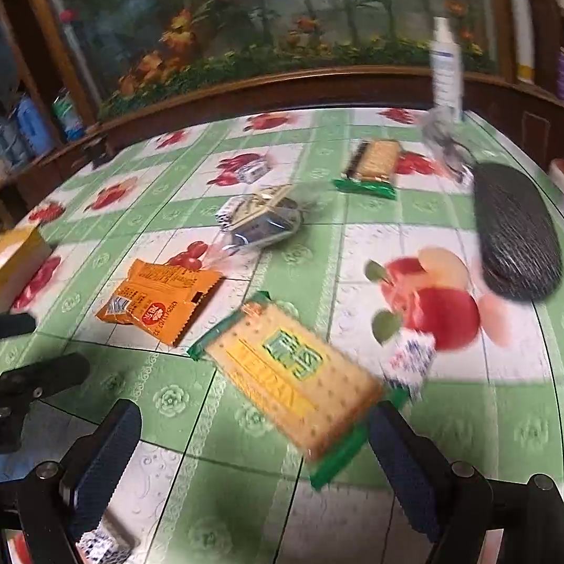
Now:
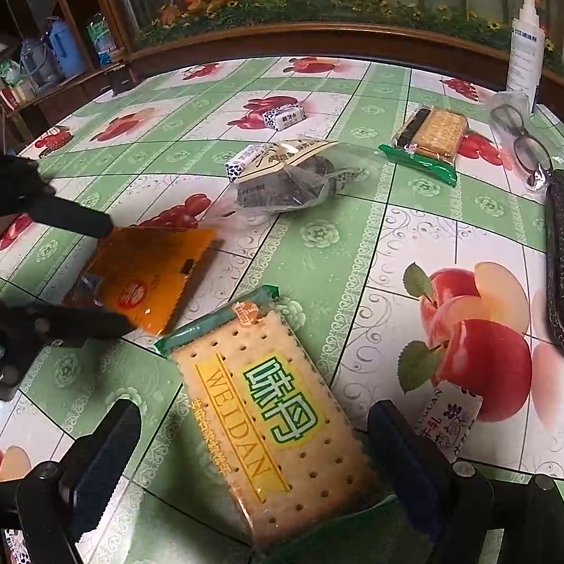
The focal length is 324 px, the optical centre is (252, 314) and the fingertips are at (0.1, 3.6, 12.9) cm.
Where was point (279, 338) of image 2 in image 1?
[280, 318]
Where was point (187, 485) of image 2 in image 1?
[233, 443]
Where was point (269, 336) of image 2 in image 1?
[272, 319]
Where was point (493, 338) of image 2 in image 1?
[441, 297]
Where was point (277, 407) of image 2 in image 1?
[292, 358]
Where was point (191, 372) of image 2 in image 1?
[224, 356]
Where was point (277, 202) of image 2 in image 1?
[266, 236]
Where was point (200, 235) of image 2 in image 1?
[206, 271]
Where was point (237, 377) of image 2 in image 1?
[258, 349]
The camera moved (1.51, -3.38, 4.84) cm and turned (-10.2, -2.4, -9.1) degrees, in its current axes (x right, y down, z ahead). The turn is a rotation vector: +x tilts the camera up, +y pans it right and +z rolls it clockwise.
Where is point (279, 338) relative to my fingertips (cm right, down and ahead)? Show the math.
Match in image 1: (280, 318)
Lens distortion: small
Without the rotation = (280, 318) rotated by (10.2, 2.4, 9.1) degrees = (298, 266)
Shift in y = 266 - 338 = -72 px
Pixels from centre = 266 - 314 = -48 px
Depth = (focal length * move down - pixels from centre * move ahead) / shift = (324 * (-3.38) - (-48) * 4.84) / (-72) = (-1095.12 - (-232.32)) / (-72) = -862.8 / (-72) = 12.0 cm
Right of the camera = (x - centre x) * depth / focal length = (279 - 252) * 12.0 / 324 = 1.0 cm
Down from the camera = (y - centre y) * depth / focal length = (338 - 314) * 12.0 / 324 = 0.9 cm
From the fingertips = (right, down, depth) - fingertips = (1.0, 0.9, 12.0) - (0.1, 3.6, 12.9) = (0.9, -2.7, -0.9) cm
Between the fingers? no
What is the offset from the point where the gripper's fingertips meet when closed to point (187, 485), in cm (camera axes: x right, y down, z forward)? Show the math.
Match in image 1: (233, 443)
Lens distortion: too large to triangulate
Depth ~ 11.6 cm
Right of the camera ~ -2.6 cm
Down from the camera ~ 6.9 cm
From the fingertips = (right, down, depth) - fingertips = (-2.6, 6.9, 11.6) - (0.1, 3.6, 12.9) = (-2.7, 3.3, -1.3) cm
Between the fingers? no
